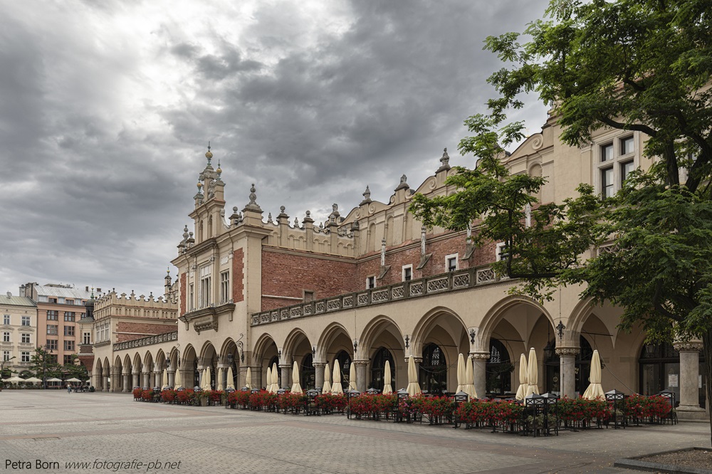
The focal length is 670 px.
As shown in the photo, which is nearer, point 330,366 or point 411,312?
point 411,312

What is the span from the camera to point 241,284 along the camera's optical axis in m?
42.3

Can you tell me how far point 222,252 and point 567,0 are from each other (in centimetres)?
3511

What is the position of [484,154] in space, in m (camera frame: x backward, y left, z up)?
(-15.39, -2.96, 1.91)

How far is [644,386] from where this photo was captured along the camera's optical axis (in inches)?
1007

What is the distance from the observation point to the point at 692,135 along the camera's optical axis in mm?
12594

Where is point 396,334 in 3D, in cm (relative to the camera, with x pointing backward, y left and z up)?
(-3403, -209, -499)

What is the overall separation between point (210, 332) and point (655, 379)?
30038mm

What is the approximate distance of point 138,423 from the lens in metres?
22.7

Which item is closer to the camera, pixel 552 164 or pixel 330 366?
pixel 552 164

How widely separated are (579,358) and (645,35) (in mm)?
17750

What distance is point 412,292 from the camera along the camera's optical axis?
94.6ft

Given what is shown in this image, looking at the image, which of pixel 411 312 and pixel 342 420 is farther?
pixel 411 312

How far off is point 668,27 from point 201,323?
130 ft

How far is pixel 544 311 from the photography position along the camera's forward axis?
76.5ft

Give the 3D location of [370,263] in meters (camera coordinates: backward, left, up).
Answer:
(-43.69, -0.96, -1.75)

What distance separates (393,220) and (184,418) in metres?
19.8

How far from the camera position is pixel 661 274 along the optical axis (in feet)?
35.6

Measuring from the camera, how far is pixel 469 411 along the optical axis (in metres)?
19.0

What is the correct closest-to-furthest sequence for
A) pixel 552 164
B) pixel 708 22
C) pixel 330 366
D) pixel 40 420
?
pixel 708 22 → pixel 40 420 → pixel 552 164 → pixel 330 366

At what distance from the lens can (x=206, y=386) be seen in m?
39.1

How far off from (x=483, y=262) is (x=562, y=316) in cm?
1147

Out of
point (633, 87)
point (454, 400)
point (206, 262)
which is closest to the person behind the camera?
point (633, 87)
